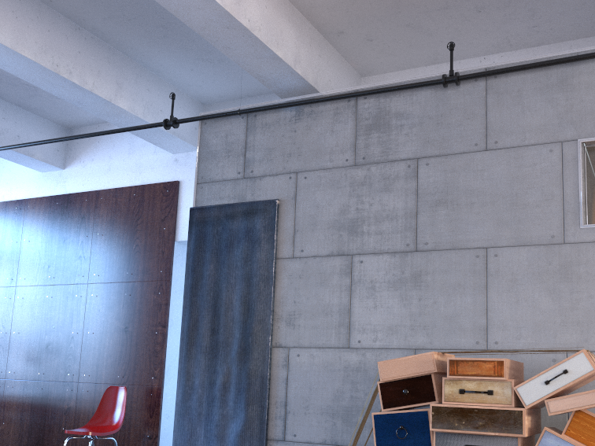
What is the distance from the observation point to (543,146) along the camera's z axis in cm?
472

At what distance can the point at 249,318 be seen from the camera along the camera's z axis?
545 cm

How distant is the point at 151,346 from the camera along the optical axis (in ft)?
23.5

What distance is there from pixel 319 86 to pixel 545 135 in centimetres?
196

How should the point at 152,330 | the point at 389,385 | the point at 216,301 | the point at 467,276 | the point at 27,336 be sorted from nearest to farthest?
the point at 389,385
the point at 467,276
the point at 216,301
the point at 152,330
the point at 27,336

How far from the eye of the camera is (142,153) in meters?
7.86

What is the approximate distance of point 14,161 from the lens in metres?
8.18

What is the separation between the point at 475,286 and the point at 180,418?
2574 mm

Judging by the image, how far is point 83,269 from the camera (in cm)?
786

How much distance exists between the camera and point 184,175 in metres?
7.50

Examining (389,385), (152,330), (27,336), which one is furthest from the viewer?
(27,336)

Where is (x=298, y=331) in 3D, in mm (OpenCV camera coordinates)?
(10, 828, 5271)

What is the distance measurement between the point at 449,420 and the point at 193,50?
4081 millimetres

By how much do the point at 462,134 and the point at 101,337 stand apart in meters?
4.54

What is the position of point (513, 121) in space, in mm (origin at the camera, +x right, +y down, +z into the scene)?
(1497, -702, 4855)

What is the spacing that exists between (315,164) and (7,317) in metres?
4.76

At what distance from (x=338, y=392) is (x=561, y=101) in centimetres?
255

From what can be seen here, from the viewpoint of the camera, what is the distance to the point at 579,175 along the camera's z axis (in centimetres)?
456

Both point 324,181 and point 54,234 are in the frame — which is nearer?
point 324,181

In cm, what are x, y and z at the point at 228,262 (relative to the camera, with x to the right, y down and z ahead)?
(-56, 32, 566)

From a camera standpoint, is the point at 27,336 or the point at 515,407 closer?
the point at 515,407

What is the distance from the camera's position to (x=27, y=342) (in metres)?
8.02

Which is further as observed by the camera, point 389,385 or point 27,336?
point 27,336
